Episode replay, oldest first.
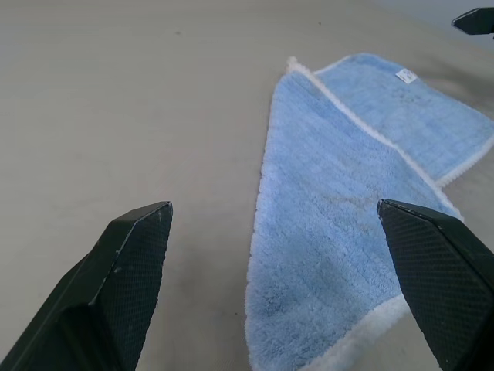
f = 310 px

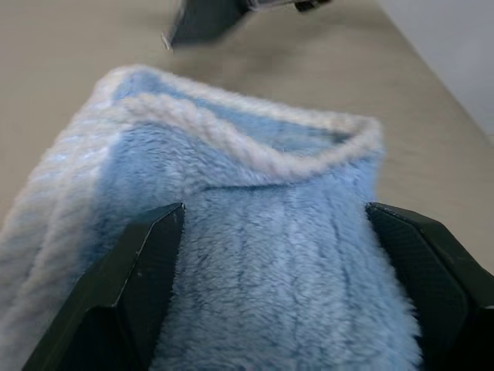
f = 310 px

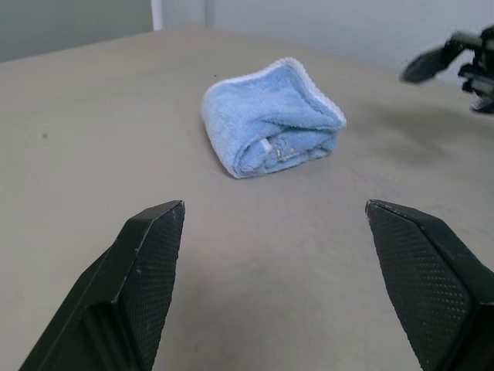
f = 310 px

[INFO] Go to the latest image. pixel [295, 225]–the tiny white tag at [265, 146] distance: 3 inches.
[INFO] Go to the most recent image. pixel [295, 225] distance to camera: 9 inches.
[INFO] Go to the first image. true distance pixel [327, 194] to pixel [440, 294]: 5 inches.
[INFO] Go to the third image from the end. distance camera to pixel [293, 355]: 5 inches.
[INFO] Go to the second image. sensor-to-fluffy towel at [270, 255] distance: 3 inches.
